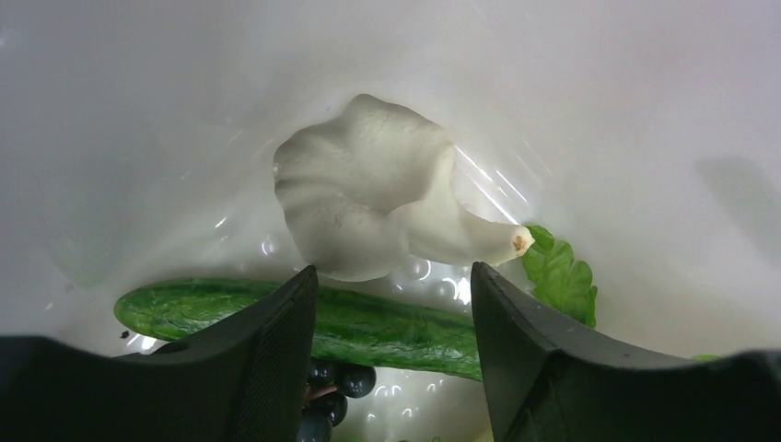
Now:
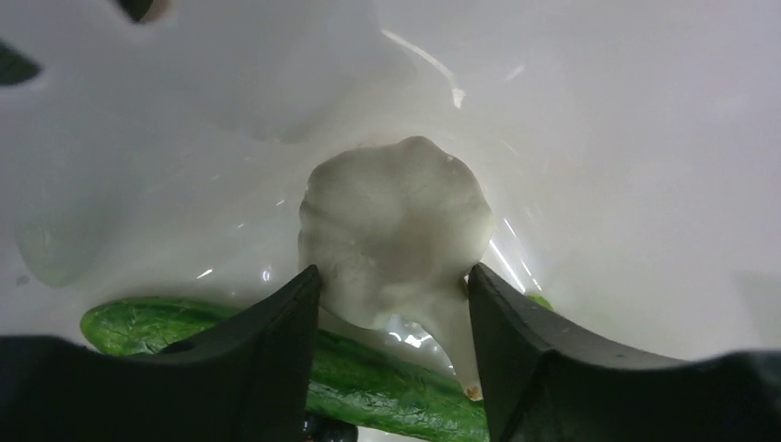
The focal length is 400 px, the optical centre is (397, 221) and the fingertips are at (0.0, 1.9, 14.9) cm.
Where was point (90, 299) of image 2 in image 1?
[119, 290]
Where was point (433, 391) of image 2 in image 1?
[434, 326]
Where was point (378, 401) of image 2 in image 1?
[381, 340]
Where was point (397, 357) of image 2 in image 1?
[397, 301]
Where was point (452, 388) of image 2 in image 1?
[454, 321]
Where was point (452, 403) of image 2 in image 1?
[455, 335]
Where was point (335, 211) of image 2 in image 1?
[313, 172]
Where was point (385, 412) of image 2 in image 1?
[389, 350]
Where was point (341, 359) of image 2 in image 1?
[341, 308]
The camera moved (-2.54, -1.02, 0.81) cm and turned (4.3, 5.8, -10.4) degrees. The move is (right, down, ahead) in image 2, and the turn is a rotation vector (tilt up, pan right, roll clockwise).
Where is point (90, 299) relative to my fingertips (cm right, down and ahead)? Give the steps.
Match in image 1: (119, 290)
Lens distortion: small
Corrected for the turn = (119, 290) rotated by (-4.3, -5.8, 10.4) degrees = (39, 268)
Shift in x = 39 − 90 = -51 px
Pixels from centre = 39 − 397 = -358 px
Depth = (focal length × move right − pixels from centre × move ahead) ÷ shift = (400 × (-2.54) − (-358) × 0.81) ÷ (-51) = (-1016 − (-289.98)) ÷ (-51) = -726.02 ÷ (-51) = 14.2 cm
Right of the camera ≈ -11.0 cm
Down from the camera ≈ 2.9 cm
From the fingertips = (right, down, depth) − fingertips = (-11.0, 2.9, 14.2) − (0.0, 1.9, 14.9) = (-11.0, 1.0, -0.7) cm
Between the fingers? no
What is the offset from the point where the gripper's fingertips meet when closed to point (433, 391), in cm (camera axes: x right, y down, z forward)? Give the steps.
Match in image 1: (434, 326)
Lens distortion: small
Corrected for the turn = (434, 326) rotated by (-4.3, -5.8, 10.4) degrees = (371, 360)
Shift in x = 371 − 433 = -62 px
Pixels from centre = 371 − 397 = -26 px
Depth = (focal length × move right − pixels from centre × move ahead) ÷ shift = (400 × (-2.54) − (-26) × 0.81) ÷ (-62) = (-1016 − (-21.06)) ÷ (-62) = -994.94 ÷ (-62) = 16.0 cm
Right of the camera = (x − centre x) × depth ÷ focal length = (433 − 397) × 16.0 ÷ 400 = 1.4 cm
Down from the camera = (y − centre y) × depth ÷ focal length = (391 − 221) × 16.0 ÷ 400 = 6.8 cm
From the fingertips = (right, down, depth) − fingertips = (1.4, 6.8, 16.0) − (0.0, 1.9, 14.9) = (1.4, 4.9, 1.1) cm
Between the fingers? no
